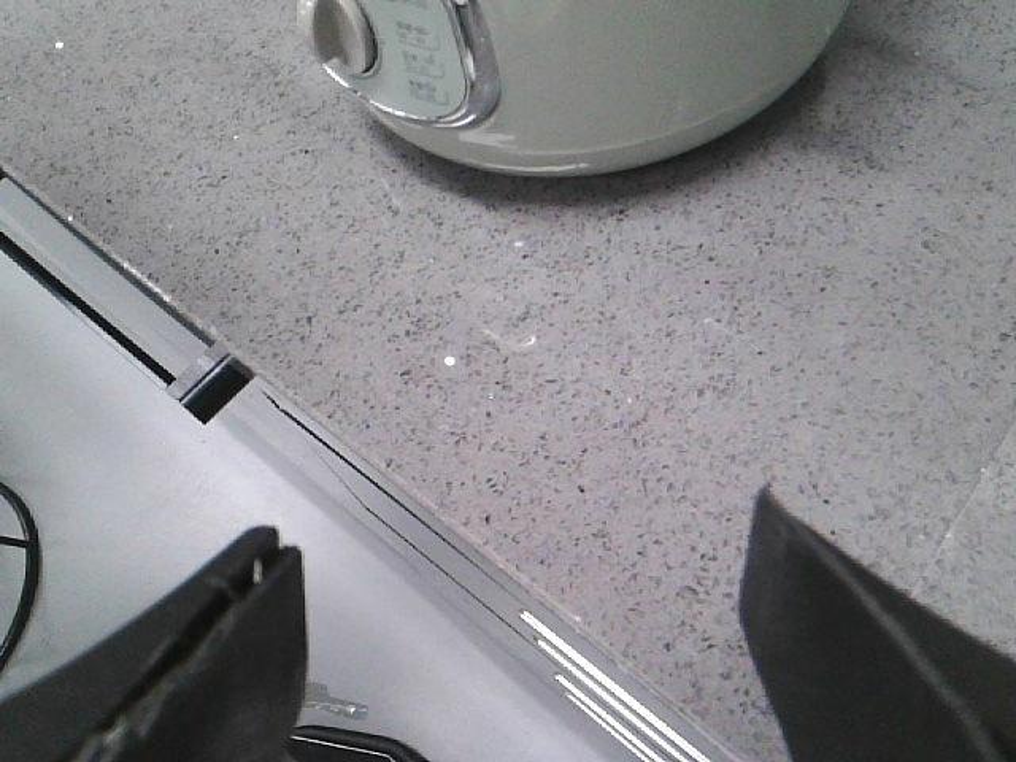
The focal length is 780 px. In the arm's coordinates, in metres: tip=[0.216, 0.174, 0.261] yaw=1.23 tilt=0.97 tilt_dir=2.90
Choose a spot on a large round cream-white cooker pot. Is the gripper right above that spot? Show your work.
Large round cream-white cooker pot: at (502, 86)
Spot straight below the gripper: (597, 746)
Gap right in the picture ≈ -0.012 m
Gap up in the picture ≈ 0.209 m
Picture right, in the arm's axes = (cos(yaw), sin(yaw)) = (cos(1.23), sin(1.23)) = (0.334, 0.942)
Picture up, in the arm's axes = (-sin(yaw), cos(yaw)) = (-0.942, 0.334)
Move = gap right * picture right + gap up * picture up = -0.012 * (0.334, 0.942) + 0.209 * (-0.942, 0.334) = (-0.201, 0.059) m
New position = tip + move = (0.216, 0.174) + (-0.201, 0.059) = (0.015, 0.233) m
Distance to move = sqrt((-0.201)^2 + 0.059^2) = 0.209 m
Lined up (within 0.02 m)? 0.209 >= 0.02, so no
